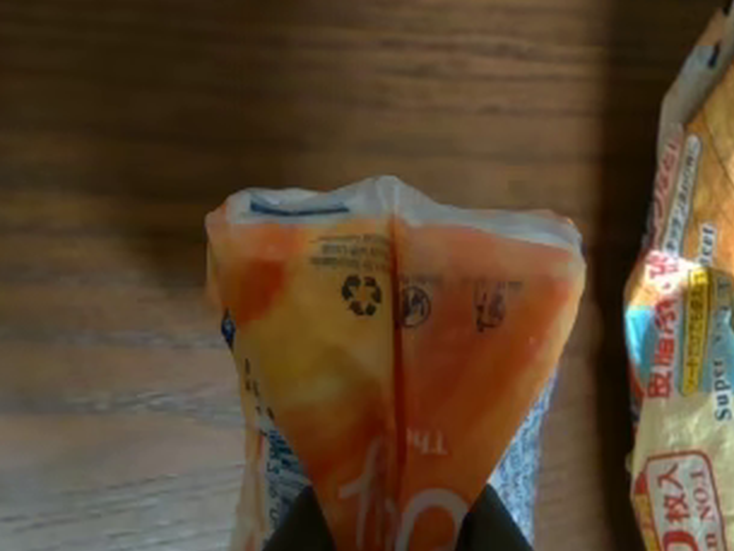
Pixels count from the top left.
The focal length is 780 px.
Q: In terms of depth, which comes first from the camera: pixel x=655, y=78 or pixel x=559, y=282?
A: Pixel x=559, y=282
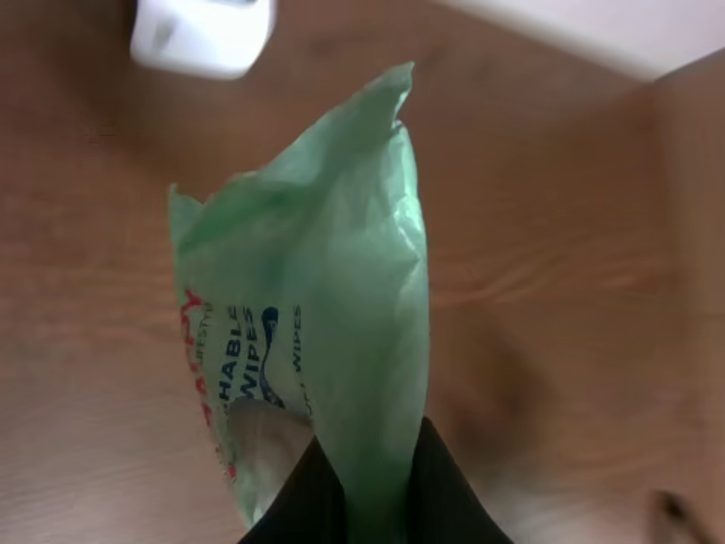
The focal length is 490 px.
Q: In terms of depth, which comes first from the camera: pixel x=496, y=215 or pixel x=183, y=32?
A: Pixel x=183, y=32
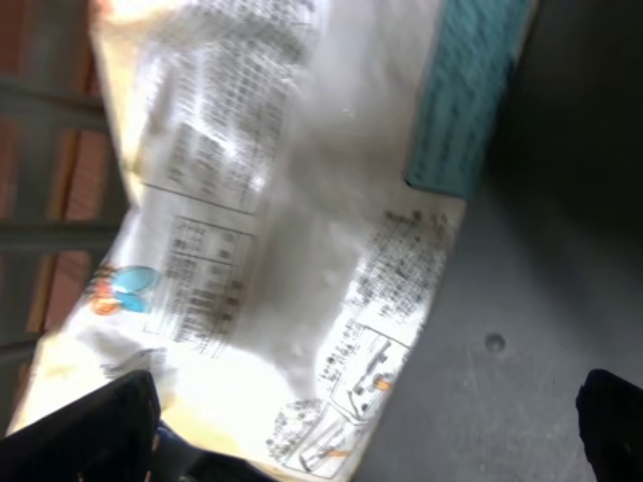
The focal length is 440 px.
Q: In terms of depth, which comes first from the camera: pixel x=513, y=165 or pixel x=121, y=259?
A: Pixel x=121, y=259
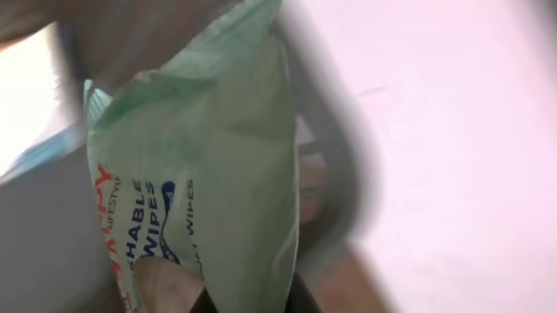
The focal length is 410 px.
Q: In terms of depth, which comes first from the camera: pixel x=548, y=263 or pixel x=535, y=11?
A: Pixel x=535, y=11
